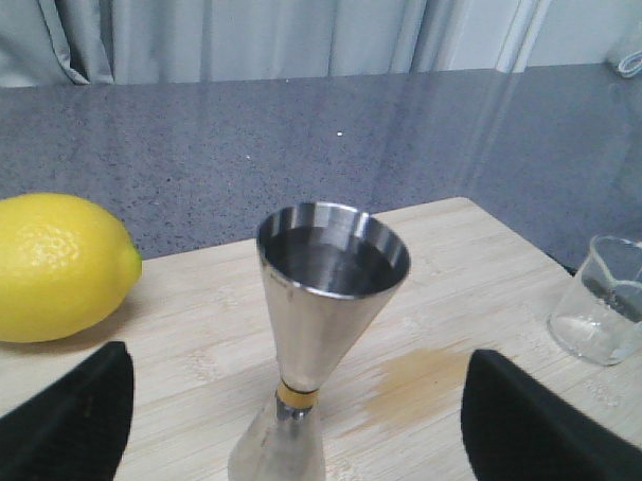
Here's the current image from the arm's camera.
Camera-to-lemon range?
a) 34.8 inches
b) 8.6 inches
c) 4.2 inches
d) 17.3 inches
b
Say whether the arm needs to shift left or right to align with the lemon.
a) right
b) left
b
